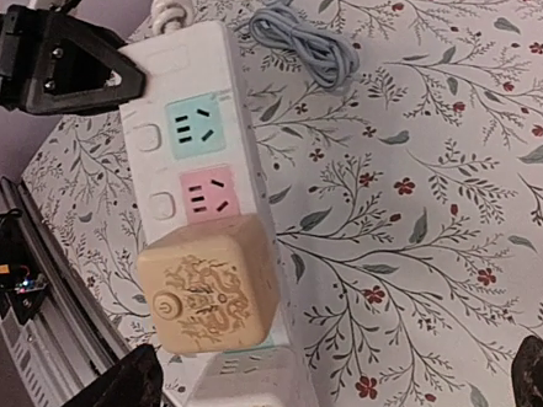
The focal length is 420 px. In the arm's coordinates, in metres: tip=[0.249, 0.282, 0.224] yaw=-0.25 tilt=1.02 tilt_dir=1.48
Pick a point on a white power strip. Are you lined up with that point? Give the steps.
White power strip: pixel (189, 132)
Where the gripper would land, going straight down: (415, 381)
Gap right in the image ≈ -0.101 m
Gap up in the image ≈ 0.132 m
Image right, in the arm's axes = (cos(yaw), sin(yaw)) = (cos(-0.25), sin(-0.25)) = (0.969, -0.247)
Image up, in the arm's axes = (-sin(yaw), cos(yaw)) = (0.247, 0.969)
Move = gap right × image right + gap up × image up = -0.101 × (0.969, -0.247) + 0.132 × (0.247, 0.969) = (-0.065, 0.153) m
Target = tip + move = (0.249, 0.282) + (-0.065, 0.153) = (0.184, 0.435) m
Distance to move = √((-0.065)² + 0.153²) = 0.166 m
Lined up (within 0.02 m)? 0.166 ≥ 0.02, so no
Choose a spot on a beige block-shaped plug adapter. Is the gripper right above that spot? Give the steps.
Beige block-shaped plug adapter: pixel (208, 273)
Where the gripper would land, going straight down: (415, 381)
Gap right in the image ≈ -0.071 m
Gap up in the image ≈ 0.045 m
Image right, in the arm's axes = (cos(yaw), sin(yaw)) = (cos(-0.25), sin(-0.25)) = (0.969, -0.247)
Image up, in the arm's axes = (-sin(yaw), cos(yaw)) = (0.247, 0.969)
Move = gap right × image right + gap up × image up = -0.071 × (0.969, -0.247) + 0.045 × (0.247, 0.969) = (-0.058, 0.061) m
Target = tip + move = (0.249, 0.282) + (-0.058, 0.061) = (0.191, 0.343) m
Distance to move = √((-0.058)² + 0.061²) = 0.084 m
Lined up (within 0.02 m)? 0.084 ≥ 0.02, so no
